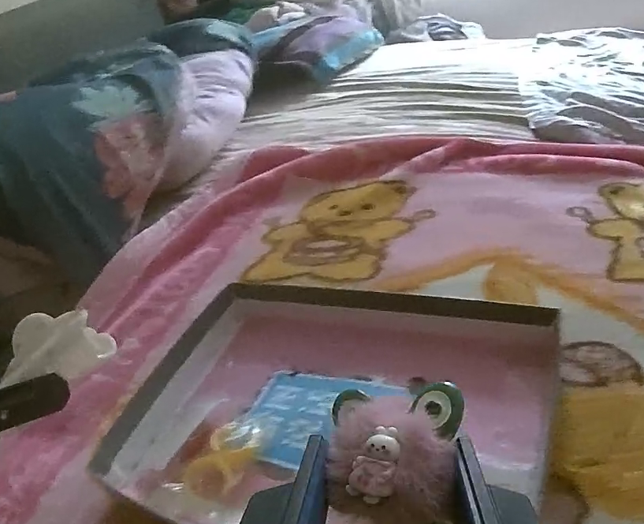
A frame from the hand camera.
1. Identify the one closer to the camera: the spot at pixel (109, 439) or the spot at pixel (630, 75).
the spot at pixel (109, 439)
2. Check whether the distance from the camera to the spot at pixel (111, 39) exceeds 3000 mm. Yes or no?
no
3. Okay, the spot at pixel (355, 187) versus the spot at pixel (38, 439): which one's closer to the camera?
the spot at pixel (38, 439)
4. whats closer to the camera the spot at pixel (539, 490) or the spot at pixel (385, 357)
the spot at pixel (539, 490)
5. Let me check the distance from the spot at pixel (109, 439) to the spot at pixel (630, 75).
1180 mm
